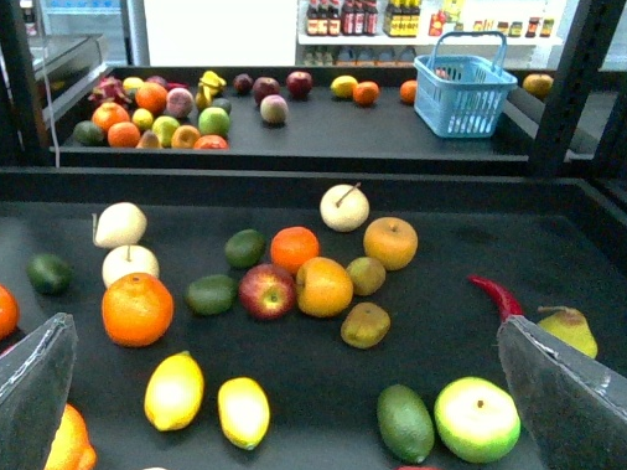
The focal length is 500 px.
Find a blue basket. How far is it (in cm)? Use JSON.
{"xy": [464, 92], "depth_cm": 132.1}
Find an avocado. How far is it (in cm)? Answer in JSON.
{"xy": [404, 421], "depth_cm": 51.3}
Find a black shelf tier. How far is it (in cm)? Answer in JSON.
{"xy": [330, 397], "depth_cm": 59.0}
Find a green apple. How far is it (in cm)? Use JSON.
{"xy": [476, 418], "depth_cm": 49.8}
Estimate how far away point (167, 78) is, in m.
1.909
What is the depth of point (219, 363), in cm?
63.7
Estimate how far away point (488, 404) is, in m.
0.503
